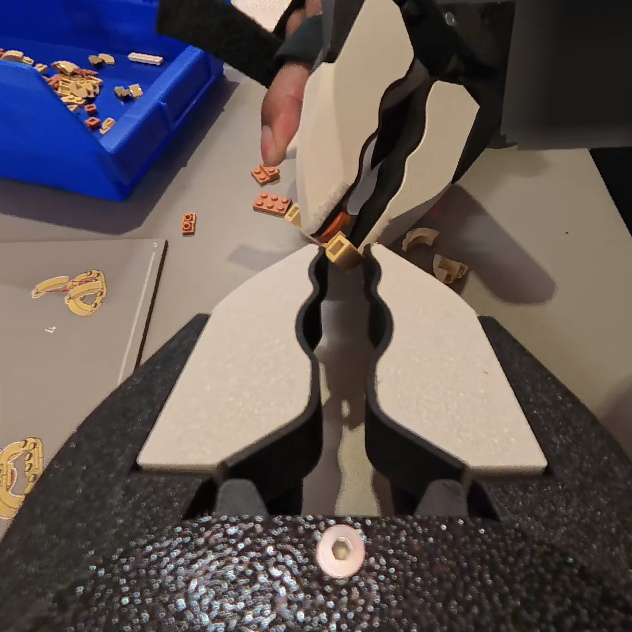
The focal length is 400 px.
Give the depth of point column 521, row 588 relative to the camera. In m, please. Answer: 0.047 m
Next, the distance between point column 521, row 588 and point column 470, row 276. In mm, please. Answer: 223 mm
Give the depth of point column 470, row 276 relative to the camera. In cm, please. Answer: 24.9 cm
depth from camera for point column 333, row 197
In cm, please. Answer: 12.9 cm
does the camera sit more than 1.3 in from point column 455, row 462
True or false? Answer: true
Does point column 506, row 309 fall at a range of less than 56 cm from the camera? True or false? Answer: true
